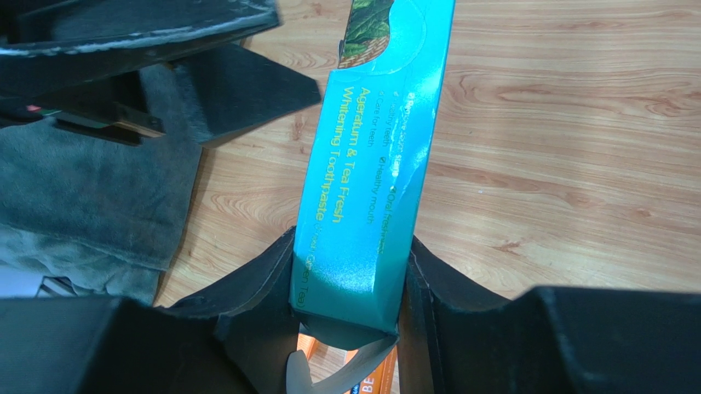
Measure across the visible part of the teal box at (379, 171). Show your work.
Real span ~ 3.7 cm
Edge pixels: (310, 159), (423, 179)
Span in pixels = sqrt((423 - 310)**2 + (179 - 159)**2) = 115 px
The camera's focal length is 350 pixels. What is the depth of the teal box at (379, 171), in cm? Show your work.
Distance = focal length * real span / span in pixels = 350 * 3.7 / 115 = 11.3 cm
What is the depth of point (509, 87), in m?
0.37
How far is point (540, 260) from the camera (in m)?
0.32
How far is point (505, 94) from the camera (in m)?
0.36
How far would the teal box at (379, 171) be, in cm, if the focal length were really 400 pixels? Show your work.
Distance = focal length * real span / span in pixels = 400 * 3.7 / 115 = 12.9 cm
